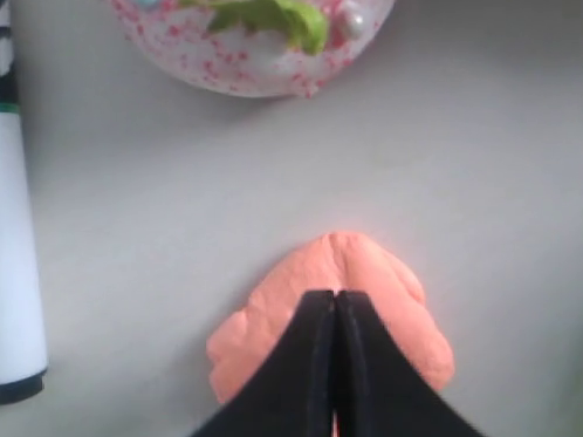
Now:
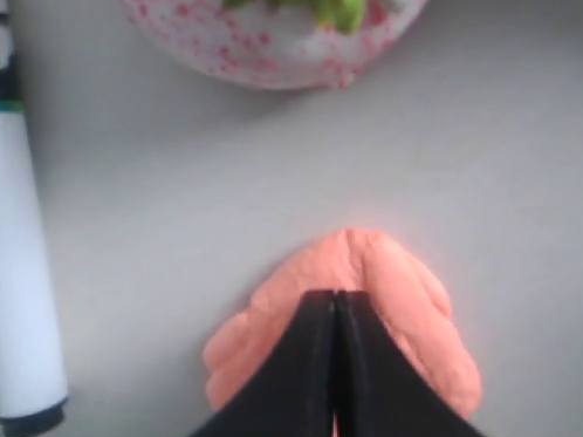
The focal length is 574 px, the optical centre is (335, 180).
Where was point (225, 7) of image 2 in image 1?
[210, 30]
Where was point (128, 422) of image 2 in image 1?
[109, 395]
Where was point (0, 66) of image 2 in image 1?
[2, 72]
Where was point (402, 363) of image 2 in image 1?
on the gripper
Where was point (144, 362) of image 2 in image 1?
[125, 341]
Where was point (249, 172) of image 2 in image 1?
[225, 171]
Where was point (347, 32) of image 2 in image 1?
[312, 53]
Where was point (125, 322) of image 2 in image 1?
[109, 304]
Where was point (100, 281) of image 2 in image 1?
[86, 267]
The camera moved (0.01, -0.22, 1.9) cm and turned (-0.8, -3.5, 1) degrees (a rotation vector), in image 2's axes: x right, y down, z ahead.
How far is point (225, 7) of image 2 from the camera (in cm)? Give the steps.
Match in image 1: (210, 30)
Lens distortion: small
With the camera's turn undone = (210, 30) rotated by (0.8, 3.5, -1) degrees = (243, 25)
Disparity in x = 243 - 225 = 18 px
Pixels from centre = 243 - 335 = -92 px
Depth = (focal length * move right - pixels from centre * move ahead) / disparity = (574 * 0.01 - (-92) * 1.9) / 18 = (5.74 - (-174.8)) / 18 = 180.54 / 18 = 10.0 cm
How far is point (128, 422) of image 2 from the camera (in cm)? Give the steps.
Match in image 1: (109, 395)
Lens distortion: small
With the camera's turn undone = (109, 395) rotated by (0.8, 3.5, -1) degrees = (153, 385)
Disparity in y = 385 - 422 = -37 px
Pixels from centre = 385 - 180 = 205 px
Depth = (focal length * move down - pixels from centre * move ahead) / disparity = (574 * (-0.22) - 205 * 1.9) / (-37) = (-126.28 - 389.5) / (-37) = -515.78 / (-37) = 13.9 cm
